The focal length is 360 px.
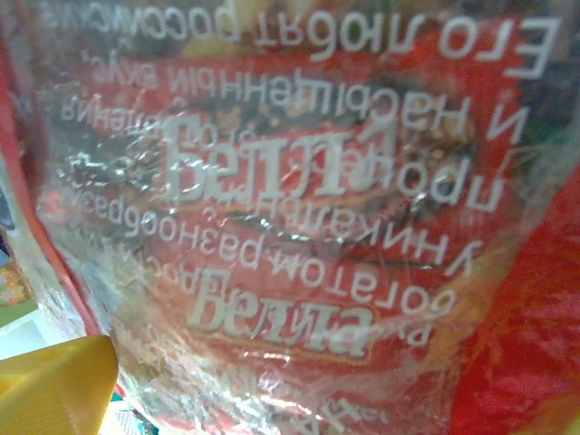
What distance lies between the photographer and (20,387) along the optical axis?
2.54 inches

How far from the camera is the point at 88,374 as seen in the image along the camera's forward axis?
0.08 meters

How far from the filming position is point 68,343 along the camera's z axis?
0.08 metres
